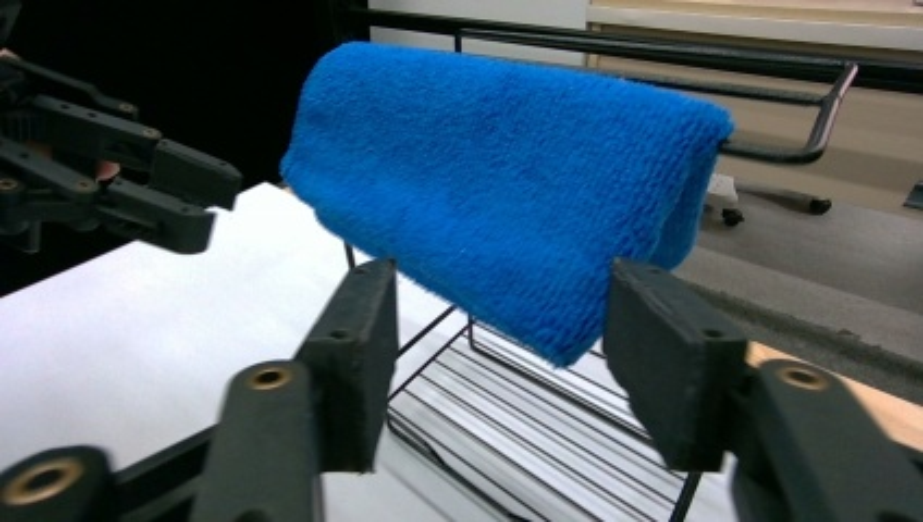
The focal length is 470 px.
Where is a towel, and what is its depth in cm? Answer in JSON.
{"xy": [499, 185], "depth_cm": 15.2}
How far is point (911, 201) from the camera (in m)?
1.058
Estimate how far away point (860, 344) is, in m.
1.185
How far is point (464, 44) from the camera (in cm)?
154.2
